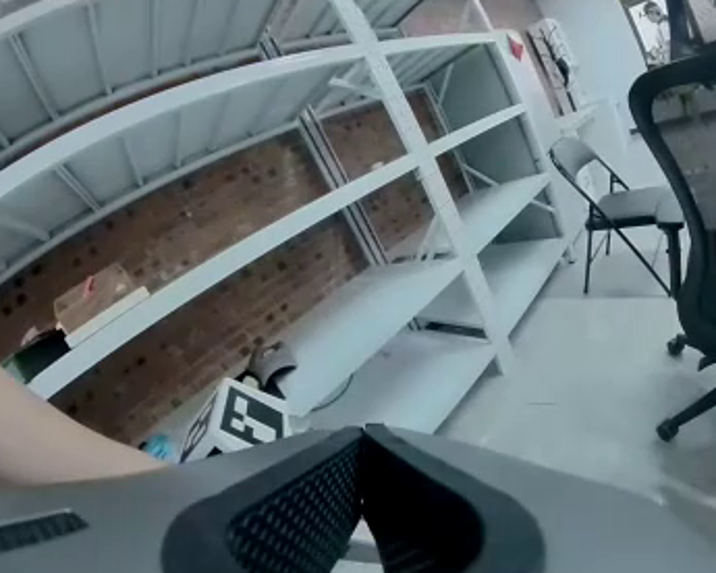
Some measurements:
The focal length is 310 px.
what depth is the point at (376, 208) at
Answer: around 1.72 m
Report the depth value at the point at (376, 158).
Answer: around 1.70 m
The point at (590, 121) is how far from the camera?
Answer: around 2.60 m
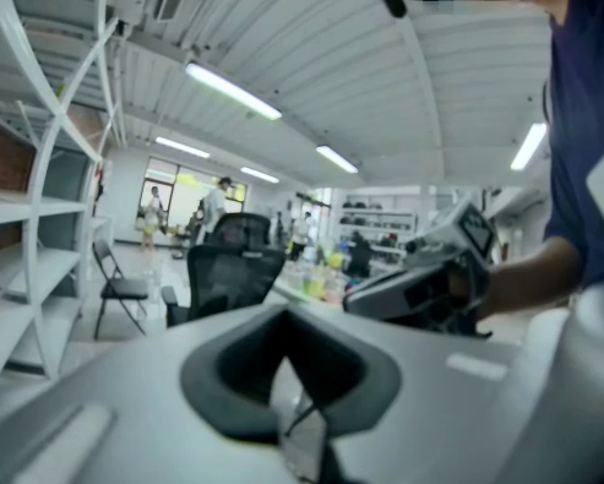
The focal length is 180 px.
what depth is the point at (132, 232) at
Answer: around 3.65 m
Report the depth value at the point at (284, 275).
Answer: around 1.17 m
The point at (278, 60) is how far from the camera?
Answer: around 1.38 m
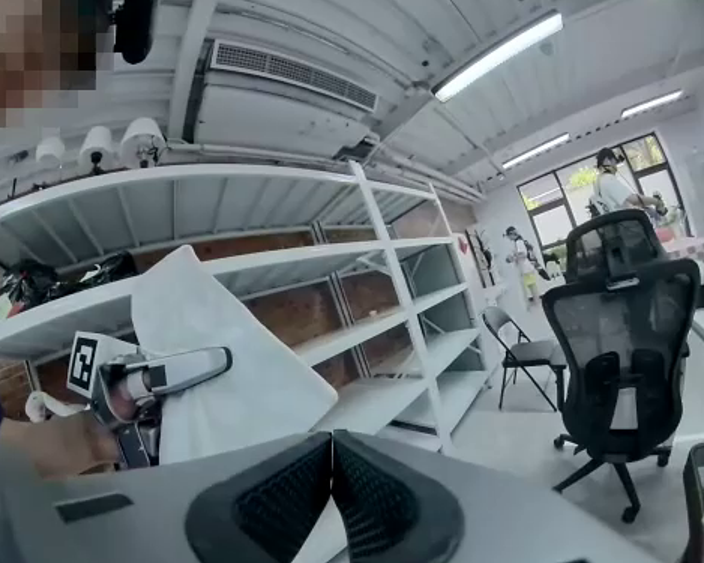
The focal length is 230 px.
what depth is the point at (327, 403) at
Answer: around 0.16 m
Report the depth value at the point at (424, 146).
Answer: around 2.90 m
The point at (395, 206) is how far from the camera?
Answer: around 1.98 m
